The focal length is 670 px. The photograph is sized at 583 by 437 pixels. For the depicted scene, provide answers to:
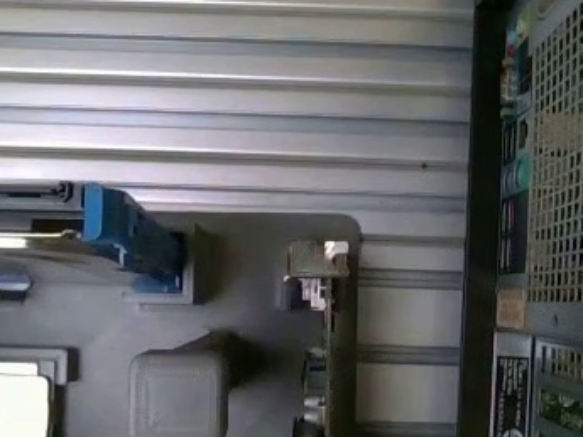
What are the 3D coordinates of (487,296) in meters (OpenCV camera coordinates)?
(0.096, 0.039, 0.326)

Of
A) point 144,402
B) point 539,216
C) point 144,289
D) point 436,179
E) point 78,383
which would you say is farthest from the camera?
point 436,179

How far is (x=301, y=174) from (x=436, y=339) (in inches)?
4.40

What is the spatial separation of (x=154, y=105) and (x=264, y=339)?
137mm

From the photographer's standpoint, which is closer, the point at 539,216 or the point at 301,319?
the point at 539,216

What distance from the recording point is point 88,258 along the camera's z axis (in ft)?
0.715

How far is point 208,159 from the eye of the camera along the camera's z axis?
35.4cm

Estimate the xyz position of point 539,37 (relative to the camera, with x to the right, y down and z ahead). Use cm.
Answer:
(10.6, -7.7, 29.3)

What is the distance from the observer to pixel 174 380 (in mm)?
194

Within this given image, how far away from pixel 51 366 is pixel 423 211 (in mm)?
205

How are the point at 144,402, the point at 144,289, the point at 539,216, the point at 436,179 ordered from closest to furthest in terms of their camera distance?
the point at 144,402
the point at 539,216
the point at 144,289
the point at 436,179

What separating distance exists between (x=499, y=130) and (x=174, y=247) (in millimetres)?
169

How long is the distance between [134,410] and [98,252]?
0.167 ft

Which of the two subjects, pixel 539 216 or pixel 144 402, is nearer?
pixel 144 402

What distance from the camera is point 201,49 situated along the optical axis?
0.362m

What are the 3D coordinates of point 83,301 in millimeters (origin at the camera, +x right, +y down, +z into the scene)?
(-106, 43, 337)

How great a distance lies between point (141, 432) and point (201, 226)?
14.1 centimetres

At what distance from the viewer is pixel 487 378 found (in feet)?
1.053

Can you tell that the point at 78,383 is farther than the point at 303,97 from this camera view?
No

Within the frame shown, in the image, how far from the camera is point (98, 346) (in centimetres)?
33.3

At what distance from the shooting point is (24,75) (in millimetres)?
361

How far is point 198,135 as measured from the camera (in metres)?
0.356

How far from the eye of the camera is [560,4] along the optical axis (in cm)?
27.2
